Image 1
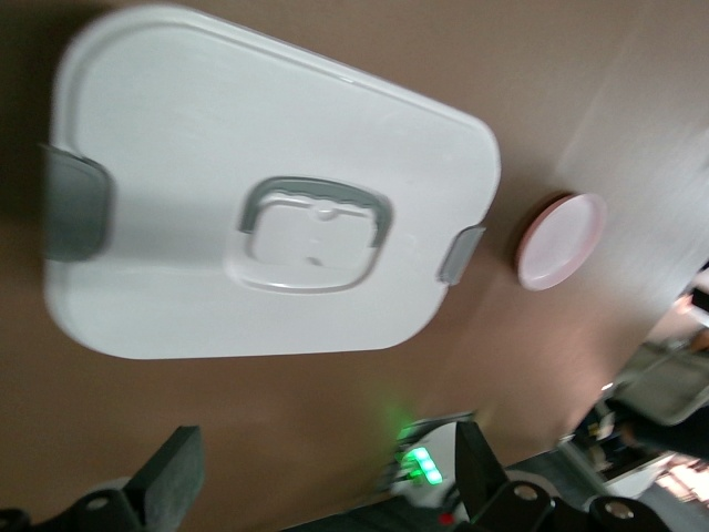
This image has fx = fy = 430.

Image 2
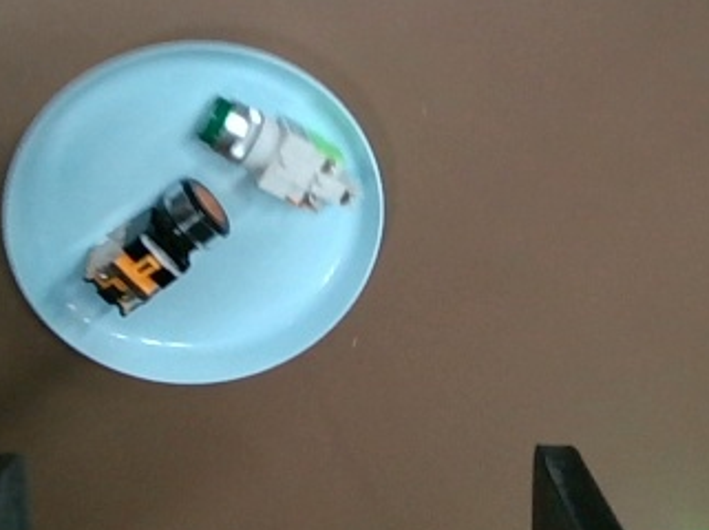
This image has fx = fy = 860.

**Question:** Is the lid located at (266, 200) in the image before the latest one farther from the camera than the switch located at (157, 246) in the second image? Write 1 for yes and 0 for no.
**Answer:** 0

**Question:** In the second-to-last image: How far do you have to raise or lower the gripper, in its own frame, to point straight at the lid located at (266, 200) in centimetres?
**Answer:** 9.9 cm up

